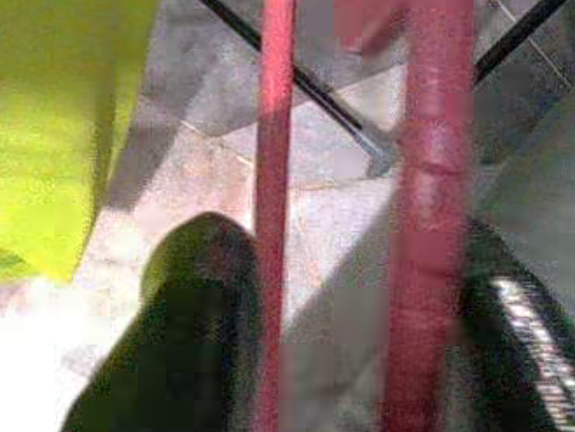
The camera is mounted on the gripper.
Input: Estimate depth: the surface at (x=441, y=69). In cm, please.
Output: 6.7
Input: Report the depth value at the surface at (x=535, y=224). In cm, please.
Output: 46.5
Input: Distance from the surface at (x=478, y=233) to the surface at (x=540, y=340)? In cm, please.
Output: 1.5
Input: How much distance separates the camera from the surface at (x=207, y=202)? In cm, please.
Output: 76.3
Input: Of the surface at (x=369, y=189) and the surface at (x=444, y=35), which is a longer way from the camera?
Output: surface at (x=369, y=189)
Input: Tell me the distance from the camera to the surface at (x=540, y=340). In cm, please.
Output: 6.4
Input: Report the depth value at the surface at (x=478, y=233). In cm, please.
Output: 7.6
